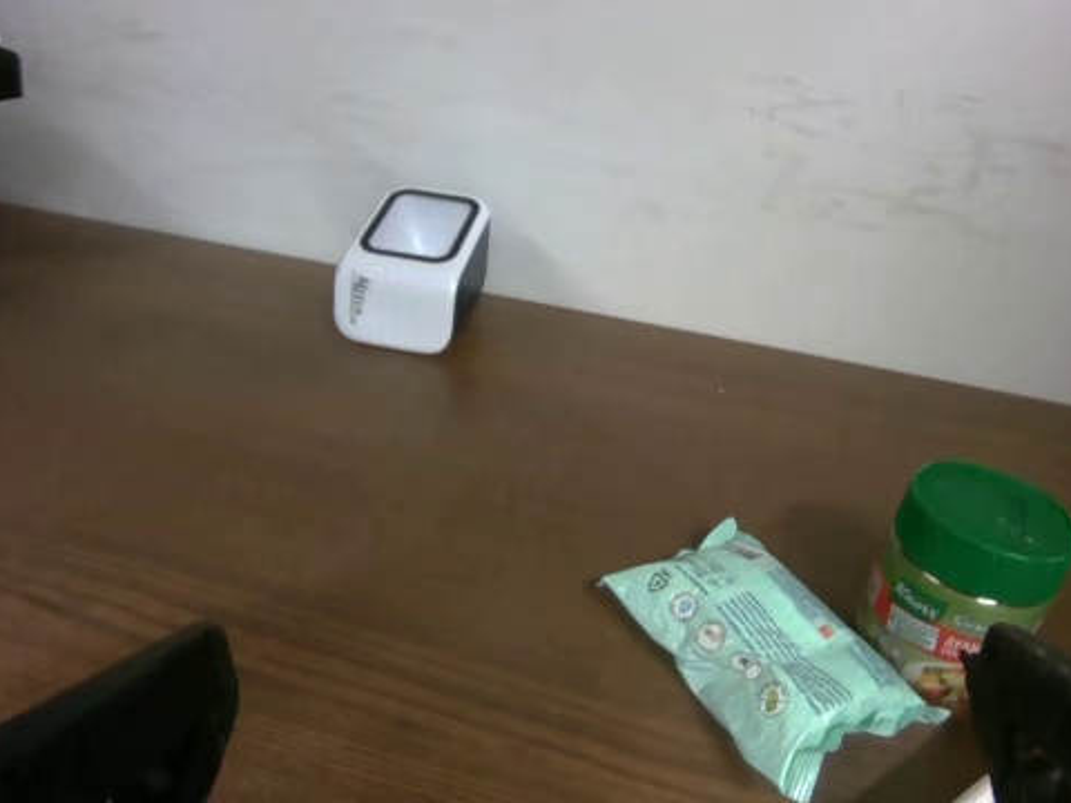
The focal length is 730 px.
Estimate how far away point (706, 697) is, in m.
0.284
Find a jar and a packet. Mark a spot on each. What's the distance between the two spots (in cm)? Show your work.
Jar: at (985, 545), depth ≈ 26.9 cm
Packet: at (790, 679), depth ≈ 26.2 cm
Offset in the image plane ≈ 8.8 cm
Depth offset = 26.9 − 26.2 = 0.7 cm
Straight-line distance = √(offset in the image plane² + depth offset²) = √(8.8² + 0.7²) = 8.8 cm
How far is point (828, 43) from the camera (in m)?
0.506
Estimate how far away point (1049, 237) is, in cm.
53.5
